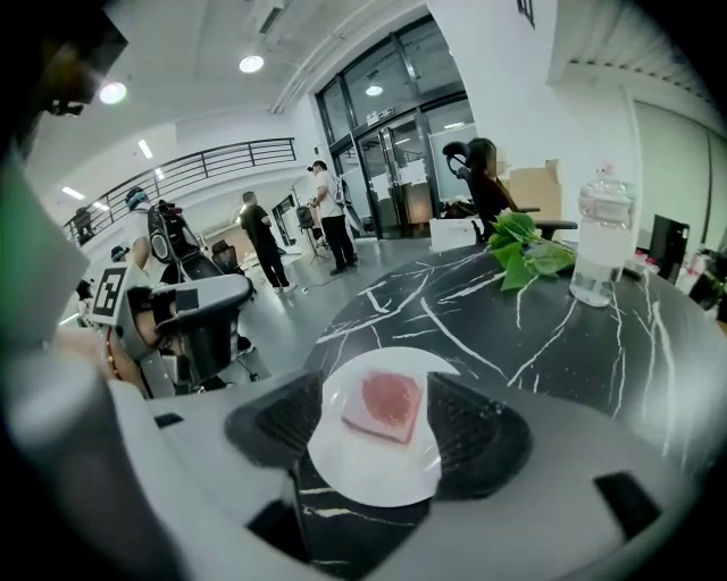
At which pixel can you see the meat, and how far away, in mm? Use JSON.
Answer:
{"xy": [386, 405], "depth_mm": 145}

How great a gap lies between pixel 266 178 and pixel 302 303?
12.241 ft

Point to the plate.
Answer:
[369, 465]

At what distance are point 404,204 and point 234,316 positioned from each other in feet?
12.790

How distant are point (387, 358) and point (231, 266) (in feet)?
11.538

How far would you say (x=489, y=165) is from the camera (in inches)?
26.37

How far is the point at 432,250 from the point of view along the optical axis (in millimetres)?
2786

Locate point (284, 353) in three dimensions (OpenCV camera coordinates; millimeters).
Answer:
(-738, 574, 1371)

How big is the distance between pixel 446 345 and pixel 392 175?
3.986 m

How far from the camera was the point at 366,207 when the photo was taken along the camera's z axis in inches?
161.79

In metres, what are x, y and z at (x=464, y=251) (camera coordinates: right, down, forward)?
(0.278, -0.108, 0.458)

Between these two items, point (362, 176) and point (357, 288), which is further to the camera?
point (362, 176)

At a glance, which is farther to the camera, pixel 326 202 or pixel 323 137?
pixel 323 137

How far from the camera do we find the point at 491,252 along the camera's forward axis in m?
0.404

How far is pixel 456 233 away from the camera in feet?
7.886

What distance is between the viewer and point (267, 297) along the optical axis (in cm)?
266.6

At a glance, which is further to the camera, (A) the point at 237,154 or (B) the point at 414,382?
(A) the point at 237,154

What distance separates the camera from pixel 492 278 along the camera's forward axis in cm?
29.6

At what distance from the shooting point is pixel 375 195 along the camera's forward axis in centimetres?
380.7
